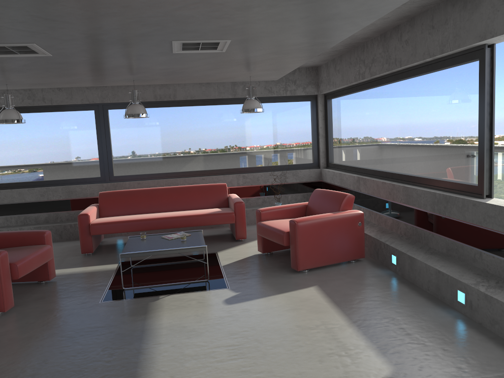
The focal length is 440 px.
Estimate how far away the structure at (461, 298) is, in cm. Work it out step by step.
Opposite edges: (457, 289), (464, 304)
Physical span ≈ 14.6 cm
Apparent span = √((464 - 457)² + (304 - 289)²) = 17 px
Depth = focal length × physical span / apparent span = 440 × 14.6 / 17 = 377.9 cm
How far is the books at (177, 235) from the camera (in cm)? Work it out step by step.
Opposite edges: (161, 237), (190, 234)
Physical span ≈ 39.3 cm
Apparent span = √((190 - 161)² + (237 - 234)²) = 29 px
Depth = focal length × physical span / apparent span = 440 × 39.3 / 29 = 596.3 cm
